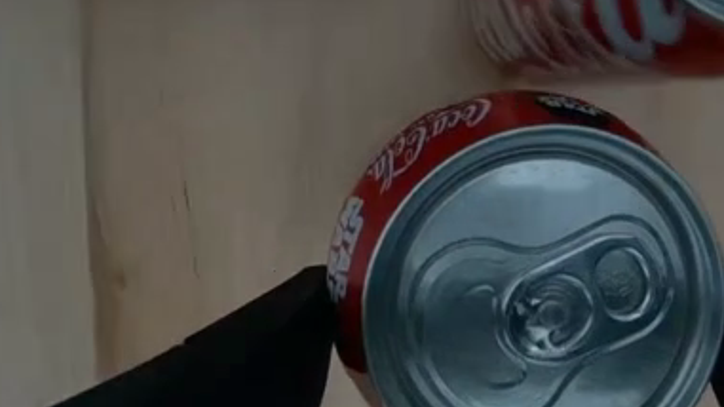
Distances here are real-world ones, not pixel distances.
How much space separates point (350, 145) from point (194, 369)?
0.147 m

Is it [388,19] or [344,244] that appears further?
[388,19]

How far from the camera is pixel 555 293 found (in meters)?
0.089

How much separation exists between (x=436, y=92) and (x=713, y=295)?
134 mm

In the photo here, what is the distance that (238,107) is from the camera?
0.700ft

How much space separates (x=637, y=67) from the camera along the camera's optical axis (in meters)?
0.106

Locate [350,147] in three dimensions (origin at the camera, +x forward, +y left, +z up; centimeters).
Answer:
(21.3, 0.3, 1.9)

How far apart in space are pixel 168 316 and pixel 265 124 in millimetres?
75

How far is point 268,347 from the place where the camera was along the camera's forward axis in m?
0.080

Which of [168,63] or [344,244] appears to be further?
[168,63]

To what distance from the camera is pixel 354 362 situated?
0.315 ft

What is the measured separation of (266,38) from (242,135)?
0.109 ft

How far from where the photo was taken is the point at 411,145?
9.9 centimetres

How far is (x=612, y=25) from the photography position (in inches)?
3.89

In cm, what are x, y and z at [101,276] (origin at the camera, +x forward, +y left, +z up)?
(22.5, 8.6, -2.5)

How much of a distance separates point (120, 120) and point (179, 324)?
0.072 metres

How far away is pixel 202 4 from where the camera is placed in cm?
20.9

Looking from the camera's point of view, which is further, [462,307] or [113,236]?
[113,236]

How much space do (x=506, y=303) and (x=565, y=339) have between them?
0.011 metres

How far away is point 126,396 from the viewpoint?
2.60 inches

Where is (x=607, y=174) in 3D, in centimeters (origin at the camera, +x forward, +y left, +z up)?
(8.8, -3.7, 0.4)
